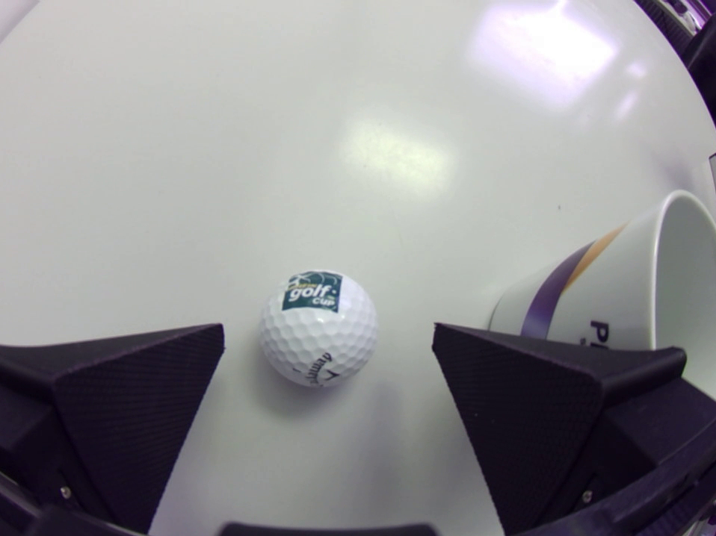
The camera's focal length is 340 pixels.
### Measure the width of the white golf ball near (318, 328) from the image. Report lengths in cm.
3.9

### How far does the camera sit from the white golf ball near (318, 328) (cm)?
10.4

